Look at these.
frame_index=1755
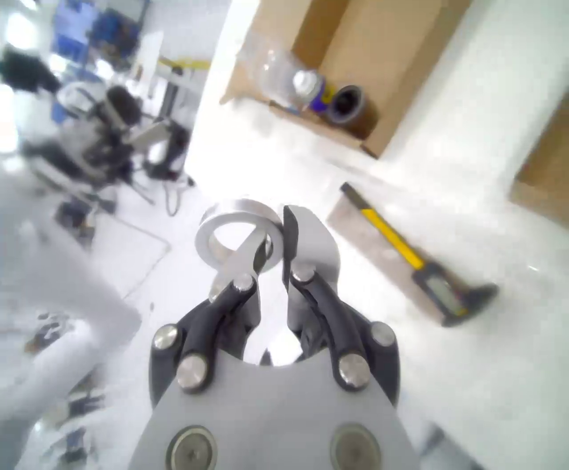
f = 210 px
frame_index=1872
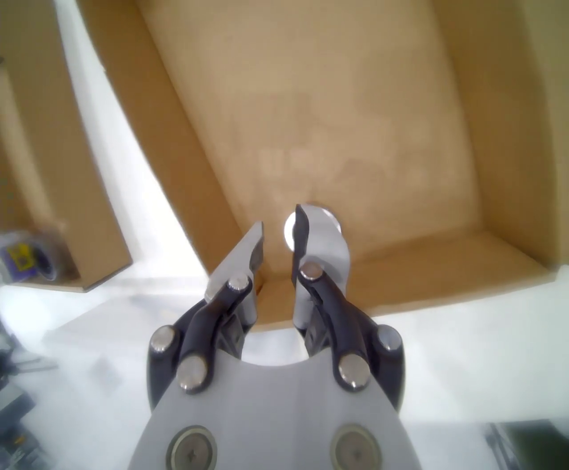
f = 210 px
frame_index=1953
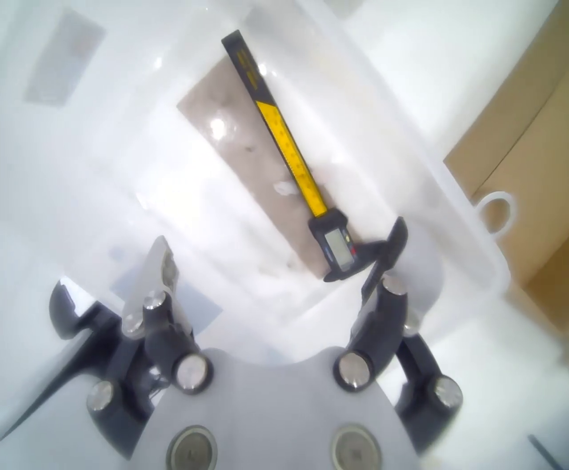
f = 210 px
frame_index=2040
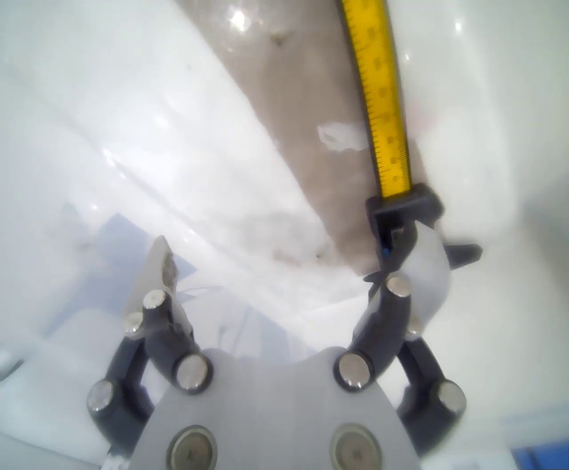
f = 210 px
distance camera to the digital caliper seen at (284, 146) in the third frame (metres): 0.18
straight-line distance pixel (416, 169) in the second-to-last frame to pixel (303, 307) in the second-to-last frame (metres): 0.18
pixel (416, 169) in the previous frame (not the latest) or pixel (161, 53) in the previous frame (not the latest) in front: pixel (161, 53) in the previous frame (not the latest)
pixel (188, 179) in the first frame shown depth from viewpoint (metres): 2.33
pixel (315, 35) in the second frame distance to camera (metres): 0.15
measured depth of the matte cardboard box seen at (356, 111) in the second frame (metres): 0.16
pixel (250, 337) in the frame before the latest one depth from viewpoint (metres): 0.26
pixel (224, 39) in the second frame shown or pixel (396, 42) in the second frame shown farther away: pixel (224, 39) in the second frame shown
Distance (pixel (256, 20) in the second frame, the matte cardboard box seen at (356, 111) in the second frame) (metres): 0.10
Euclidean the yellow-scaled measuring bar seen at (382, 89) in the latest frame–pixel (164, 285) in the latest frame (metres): 0.12
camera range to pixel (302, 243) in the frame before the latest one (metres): 0.22
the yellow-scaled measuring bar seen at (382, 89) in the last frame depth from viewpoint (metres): 0.08
